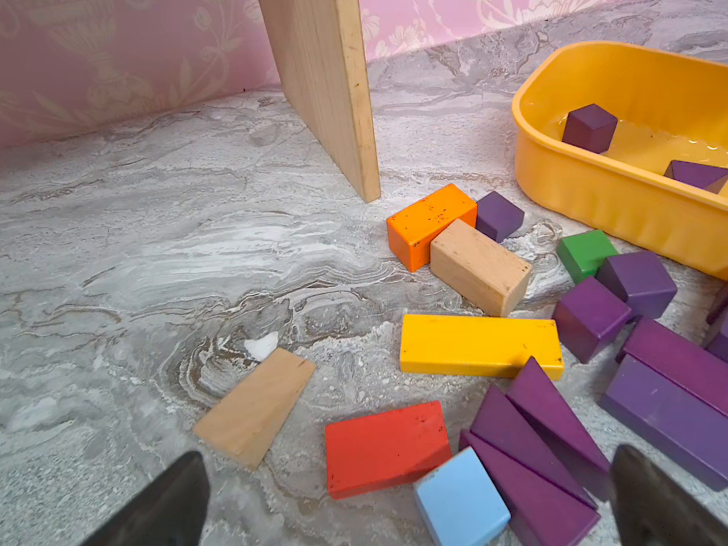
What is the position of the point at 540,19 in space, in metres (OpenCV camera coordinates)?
(0.256, -0.343, 0.537)

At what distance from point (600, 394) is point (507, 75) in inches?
13.50

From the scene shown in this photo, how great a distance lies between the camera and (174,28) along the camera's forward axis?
1.445 feet

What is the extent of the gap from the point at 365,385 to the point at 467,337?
0.065m

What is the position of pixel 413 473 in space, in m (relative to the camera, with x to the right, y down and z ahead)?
(0.025, 0.088, 0.201)

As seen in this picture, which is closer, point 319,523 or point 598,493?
point 598,493

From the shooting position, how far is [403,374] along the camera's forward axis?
9.61 inches

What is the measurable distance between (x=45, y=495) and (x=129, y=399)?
51 mm

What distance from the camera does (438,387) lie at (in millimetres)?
237

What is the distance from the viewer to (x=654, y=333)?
21.9 centimetres

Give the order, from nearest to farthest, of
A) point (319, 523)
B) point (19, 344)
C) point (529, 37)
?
point (319, 523) → point (19, 344) → point (529, 37)

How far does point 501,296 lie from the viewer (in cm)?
23.4

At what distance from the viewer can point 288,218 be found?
13.20 inches

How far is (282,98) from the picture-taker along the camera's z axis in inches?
17.79

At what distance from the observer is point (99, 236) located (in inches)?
13.78

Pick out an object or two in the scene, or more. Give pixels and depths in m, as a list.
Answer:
- purple bricks (531, 444): 0.183 m

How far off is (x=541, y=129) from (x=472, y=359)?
0.721 ft

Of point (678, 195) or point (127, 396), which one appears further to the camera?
point (127, 396)
